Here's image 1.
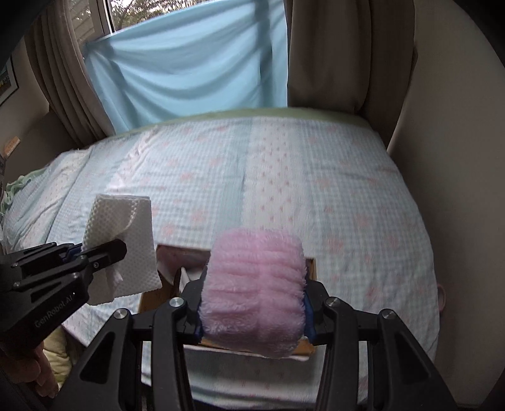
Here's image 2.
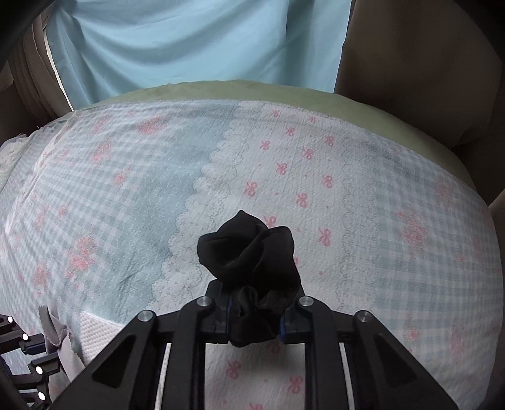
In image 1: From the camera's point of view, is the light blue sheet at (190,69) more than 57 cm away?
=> Yes
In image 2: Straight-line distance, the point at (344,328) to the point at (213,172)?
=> Close to 17.4 cm.
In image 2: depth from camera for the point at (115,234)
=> I'd say 15.9 cm.
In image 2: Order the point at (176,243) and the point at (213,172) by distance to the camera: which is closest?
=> That's the point at (176,243).
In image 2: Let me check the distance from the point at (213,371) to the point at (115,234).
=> The distance is about 15.4 cm.
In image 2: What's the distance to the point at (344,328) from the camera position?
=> Depth: 6.2 cm.
